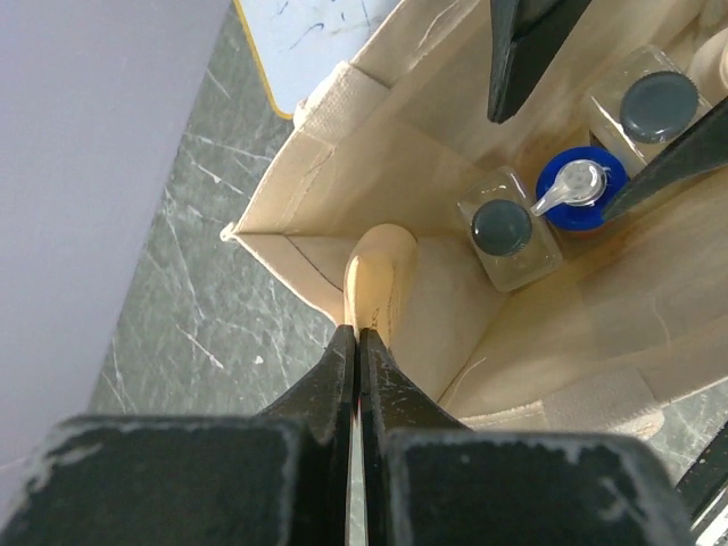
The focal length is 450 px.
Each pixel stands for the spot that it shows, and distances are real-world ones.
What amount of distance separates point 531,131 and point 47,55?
0.488 meters

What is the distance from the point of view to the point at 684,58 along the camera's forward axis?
1.167 ft

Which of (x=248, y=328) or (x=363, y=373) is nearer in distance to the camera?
(x=363, y=373)

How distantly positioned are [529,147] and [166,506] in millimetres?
388

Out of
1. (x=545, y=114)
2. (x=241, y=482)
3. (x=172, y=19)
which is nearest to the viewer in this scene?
(x=241, y=482)

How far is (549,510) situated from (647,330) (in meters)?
0.202

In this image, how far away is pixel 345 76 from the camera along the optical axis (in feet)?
0.615

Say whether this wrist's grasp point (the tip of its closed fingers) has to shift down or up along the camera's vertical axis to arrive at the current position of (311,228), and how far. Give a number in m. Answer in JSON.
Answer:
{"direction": "up", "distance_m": 0.045}

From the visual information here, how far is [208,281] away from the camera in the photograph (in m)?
0.621

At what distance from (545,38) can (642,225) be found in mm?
252

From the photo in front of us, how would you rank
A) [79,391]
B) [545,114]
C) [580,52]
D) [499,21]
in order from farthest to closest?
[79,391], [545,114], [580,52], [499,21]

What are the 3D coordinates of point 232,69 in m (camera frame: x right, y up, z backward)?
(-0.174, 0.275, -0.591)

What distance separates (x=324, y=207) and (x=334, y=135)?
44mm

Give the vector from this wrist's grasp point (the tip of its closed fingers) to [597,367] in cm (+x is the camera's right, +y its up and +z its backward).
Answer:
(9.8, -2.0, -3.8)

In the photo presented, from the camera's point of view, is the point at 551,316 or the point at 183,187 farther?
the point at 183,187

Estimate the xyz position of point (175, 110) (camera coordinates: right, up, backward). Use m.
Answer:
(-0.258, 0.228, -0.611)

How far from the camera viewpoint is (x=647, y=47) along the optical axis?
24.9 cm

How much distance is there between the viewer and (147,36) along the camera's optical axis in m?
0.529

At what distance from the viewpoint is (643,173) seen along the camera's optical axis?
14.0 cm

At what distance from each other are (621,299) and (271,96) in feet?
1.392

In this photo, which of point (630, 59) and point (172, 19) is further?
point (172, 19)

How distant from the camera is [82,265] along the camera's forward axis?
2.021 feet

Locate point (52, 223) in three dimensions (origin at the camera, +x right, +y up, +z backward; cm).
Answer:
(-38.8, 6.6, -55.2)

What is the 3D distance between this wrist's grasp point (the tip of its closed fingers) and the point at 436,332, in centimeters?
11.8

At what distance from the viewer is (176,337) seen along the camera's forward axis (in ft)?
2.142

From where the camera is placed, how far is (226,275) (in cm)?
60.5

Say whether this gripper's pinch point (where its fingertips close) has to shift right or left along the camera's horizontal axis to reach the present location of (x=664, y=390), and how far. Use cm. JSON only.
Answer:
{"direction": "right", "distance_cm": 10.1}
